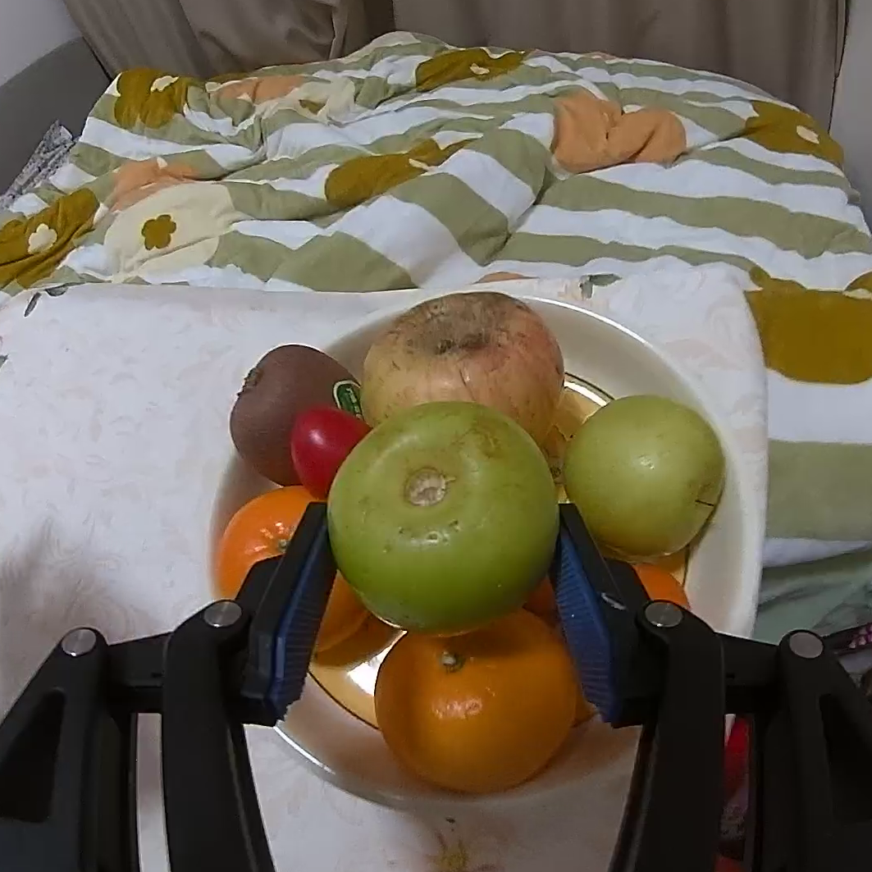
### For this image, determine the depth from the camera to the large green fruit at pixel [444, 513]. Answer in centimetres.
9.5 cm.

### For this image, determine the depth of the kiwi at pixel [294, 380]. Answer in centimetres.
17.2 cm.

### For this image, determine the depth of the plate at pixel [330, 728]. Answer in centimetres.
13.8 cm.

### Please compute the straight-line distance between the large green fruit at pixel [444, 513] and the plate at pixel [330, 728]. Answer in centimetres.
10.5 cm.

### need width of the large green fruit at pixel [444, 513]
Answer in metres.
0.049 m.

